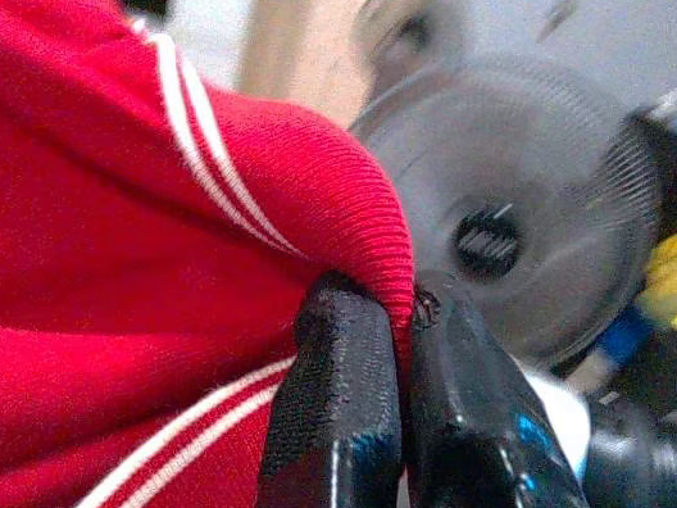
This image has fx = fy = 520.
Give me the depth of the point at x=332, y=407. The distance between the lens and the point at x=332, y=407 is 0.060 m.
For this image, determine the depth of the point at x=266, y=189. The distance between the lens and the point at x=266, y=189 is 0.085 m.
Work out how far the point at x=482, y=326 is from the point at x=39, y=381. Going straight from the point at x=482, y=326 to the point at x=39, y=381 covers 0.082 m.
the depth at the point at x=159, y=193? The point at x=159, y=193 has a depth from the camera of 0.102 m.
In this picture, how far from the camera is the point at x=39, y=381? The camera's distance to the point at x=39, y=381 comes out to 0.099 m.
Along the viewing direction, how far away is the point at x=180, y=137? From where the picture was taken, the point at x=180, y=137 is about 0.089 m away.
So how far away from us is the point at x=128, y=105 in this picture? The depth at the point at x=128, y=105 is 0.092 m.
For the log: distance between the point at x=332, y=407 and the point at x=128, y=105? The distance from the point at x=332, y=407 to the point at x=128, y=105 is 0.066 m.
